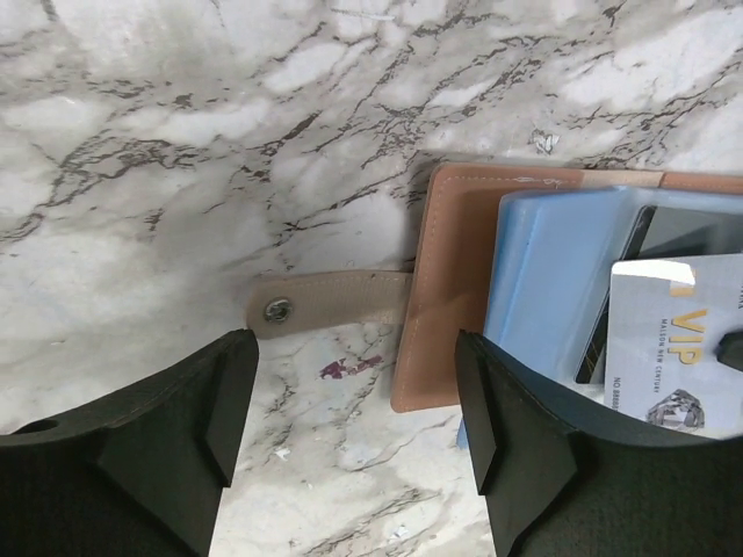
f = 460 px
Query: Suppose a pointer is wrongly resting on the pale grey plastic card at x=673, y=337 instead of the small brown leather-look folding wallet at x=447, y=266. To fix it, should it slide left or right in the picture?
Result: left
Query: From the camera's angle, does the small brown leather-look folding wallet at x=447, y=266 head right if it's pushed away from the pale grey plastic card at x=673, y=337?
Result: no
